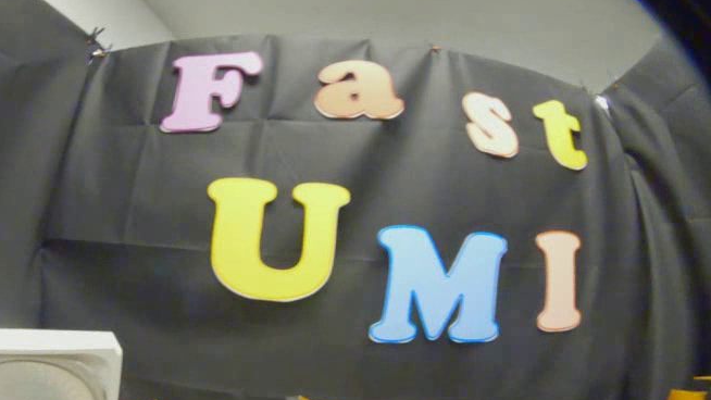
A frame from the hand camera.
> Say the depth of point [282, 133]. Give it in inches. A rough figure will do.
Approximately 38 in.
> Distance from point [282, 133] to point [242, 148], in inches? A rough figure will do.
Approximately 5 in.
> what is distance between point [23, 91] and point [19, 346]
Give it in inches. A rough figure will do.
Approximately 36 in.
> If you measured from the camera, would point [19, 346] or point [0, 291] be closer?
Point [19, 346].
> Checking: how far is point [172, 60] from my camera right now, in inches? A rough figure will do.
Approximately 39 in.
